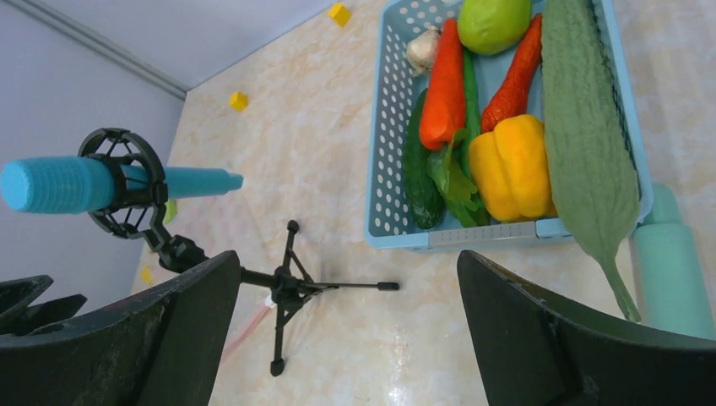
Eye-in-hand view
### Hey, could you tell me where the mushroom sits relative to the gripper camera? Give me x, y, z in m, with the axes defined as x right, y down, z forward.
(0.070, -0.177, 0.417)

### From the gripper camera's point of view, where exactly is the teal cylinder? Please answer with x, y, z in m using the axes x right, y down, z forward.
(0.207, 0.043, 0.238)

